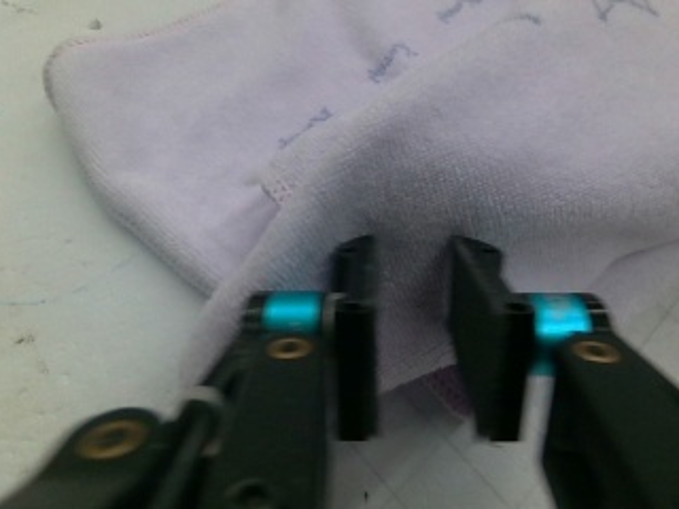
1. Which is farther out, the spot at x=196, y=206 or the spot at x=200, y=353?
The spot at x=196, y=206
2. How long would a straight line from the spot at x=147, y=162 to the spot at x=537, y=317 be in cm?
About 14cm
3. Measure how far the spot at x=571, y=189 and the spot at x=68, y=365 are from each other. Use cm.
About 14cm
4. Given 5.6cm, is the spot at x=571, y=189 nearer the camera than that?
No
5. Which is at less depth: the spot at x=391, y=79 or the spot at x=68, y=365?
The spot at x=68, y=365
